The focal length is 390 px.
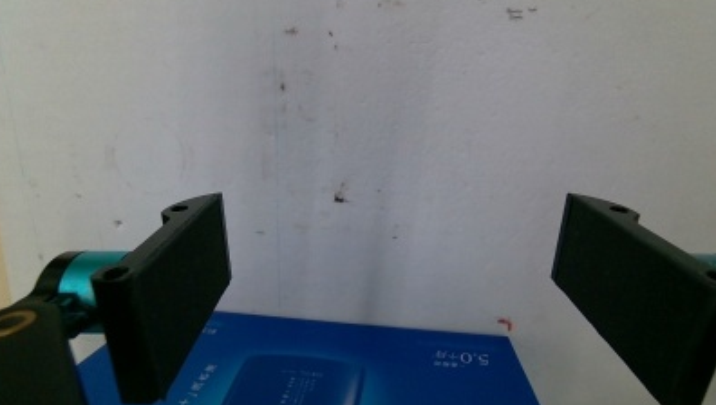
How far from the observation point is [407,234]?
9.76 inches

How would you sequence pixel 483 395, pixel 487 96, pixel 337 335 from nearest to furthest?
1. pixel 483 395
2. pixel 487 96
3. pixel 337 335

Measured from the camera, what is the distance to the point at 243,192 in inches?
9.94

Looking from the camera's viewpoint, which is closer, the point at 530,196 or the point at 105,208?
the point at 530,196

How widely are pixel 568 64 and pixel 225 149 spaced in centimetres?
20.8

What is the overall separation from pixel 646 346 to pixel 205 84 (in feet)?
0.80

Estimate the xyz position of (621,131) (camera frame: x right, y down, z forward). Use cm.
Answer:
(15.0, -4.1, 22.3)

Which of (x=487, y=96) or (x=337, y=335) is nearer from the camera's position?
(x=487, y=96)

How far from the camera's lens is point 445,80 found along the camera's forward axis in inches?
8.89

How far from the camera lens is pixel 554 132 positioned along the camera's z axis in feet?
0.74

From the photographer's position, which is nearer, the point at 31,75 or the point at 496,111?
the point at 496,111

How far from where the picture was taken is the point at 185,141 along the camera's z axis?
249 millimetres

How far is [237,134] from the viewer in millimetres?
245

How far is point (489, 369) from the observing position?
0.731 feet

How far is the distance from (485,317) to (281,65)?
203mm

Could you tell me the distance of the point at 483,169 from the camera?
0.771 ft

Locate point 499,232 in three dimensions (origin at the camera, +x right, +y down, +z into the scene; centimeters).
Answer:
(8.8, 1.8, 24.2)

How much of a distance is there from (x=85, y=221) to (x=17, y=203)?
0.05 m

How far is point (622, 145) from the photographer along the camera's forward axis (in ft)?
0.74

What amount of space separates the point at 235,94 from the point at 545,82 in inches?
7.13

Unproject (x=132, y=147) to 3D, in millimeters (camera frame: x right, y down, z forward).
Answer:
(-146, -36, 253)

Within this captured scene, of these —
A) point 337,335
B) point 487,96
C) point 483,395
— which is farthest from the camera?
point 337,335

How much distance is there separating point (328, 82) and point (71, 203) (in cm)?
19.6
